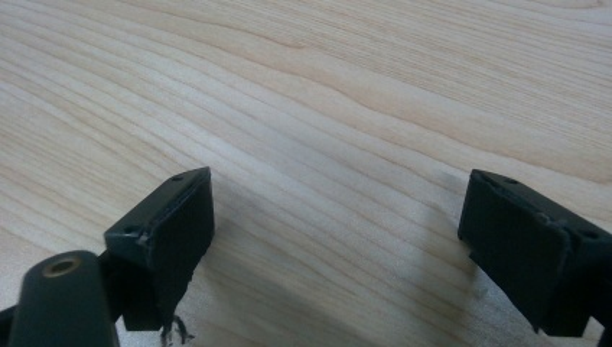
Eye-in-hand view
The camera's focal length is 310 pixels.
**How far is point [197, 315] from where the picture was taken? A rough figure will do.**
0.09 meters

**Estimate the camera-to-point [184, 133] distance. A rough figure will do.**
0.13 meters

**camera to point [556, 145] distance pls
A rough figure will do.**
0.12 meters

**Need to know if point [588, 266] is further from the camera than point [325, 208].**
nope

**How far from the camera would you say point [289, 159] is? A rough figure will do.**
0.12 meters

